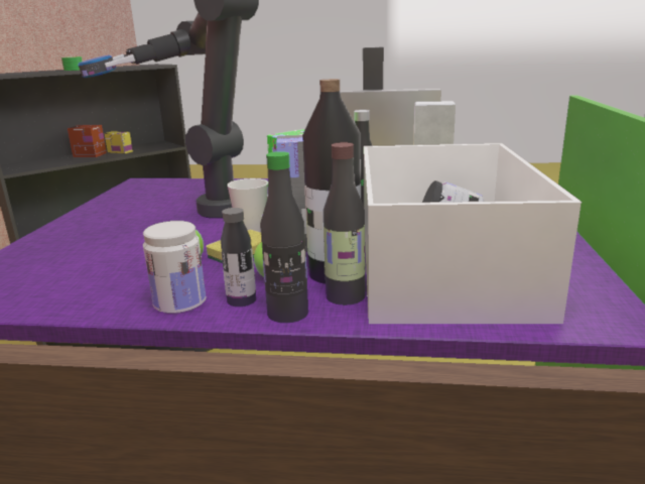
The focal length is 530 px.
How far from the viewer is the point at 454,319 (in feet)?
2.367

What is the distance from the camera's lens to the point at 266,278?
28.75 inches

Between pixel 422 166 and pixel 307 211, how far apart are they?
30.5 cm

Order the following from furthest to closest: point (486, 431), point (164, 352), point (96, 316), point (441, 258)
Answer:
point (96, 316) > point (441, 258) > point (164, 352) > point (486, 431)

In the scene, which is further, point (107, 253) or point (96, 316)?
point (107, 253)

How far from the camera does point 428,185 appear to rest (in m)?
1.038

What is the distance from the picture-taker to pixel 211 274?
35.53 inches

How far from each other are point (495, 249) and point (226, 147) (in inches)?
26.46

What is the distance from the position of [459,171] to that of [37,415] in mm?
860

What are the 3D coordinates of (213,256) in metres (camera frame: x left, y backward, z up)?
(0.197, -0.958, -0.026)

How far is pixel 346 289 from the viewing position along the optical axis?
775 millimetres

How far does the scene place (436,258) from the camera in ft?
2.267

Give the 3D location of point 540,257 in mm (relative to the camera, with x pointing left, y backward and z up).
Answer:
(-280, -682, -20)

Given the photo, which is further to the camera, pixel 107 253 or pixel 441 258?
pixel 107 253

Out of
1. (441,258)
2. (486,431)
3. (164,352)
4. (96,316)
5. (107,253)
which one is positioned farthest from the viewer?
(107,253)

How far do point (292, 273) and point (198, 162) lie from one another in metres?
0.547

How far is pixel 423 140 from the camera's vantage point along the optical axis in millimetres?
2159

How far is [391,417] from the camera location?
292 millimetres

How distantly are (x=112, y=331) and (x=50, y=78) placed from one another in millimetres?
1340

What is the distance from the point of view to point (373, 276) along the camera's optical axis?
0.706 m

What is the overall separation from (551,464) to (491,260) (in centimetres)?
42.0

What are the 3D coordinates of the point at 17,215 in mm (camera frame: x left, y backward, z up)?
(1028, -1793, 90)

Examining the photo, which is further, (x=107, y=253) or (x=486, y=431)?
(x=107, y=253)
